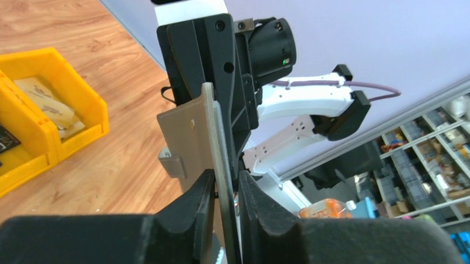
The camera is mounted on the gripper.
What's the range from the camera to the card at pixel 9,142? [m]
0.396
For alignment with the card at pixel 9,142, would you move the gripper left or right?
left
